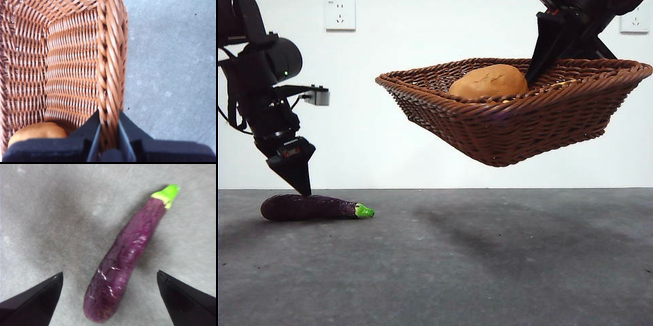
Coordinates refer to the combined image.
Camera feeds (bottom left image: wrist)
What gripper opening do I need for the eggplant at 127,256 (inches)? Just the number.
1.3
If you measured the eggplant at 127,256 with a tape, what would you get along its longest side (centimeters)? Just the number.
15.8
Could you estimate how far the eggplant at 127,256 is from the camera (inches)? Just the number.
6.4
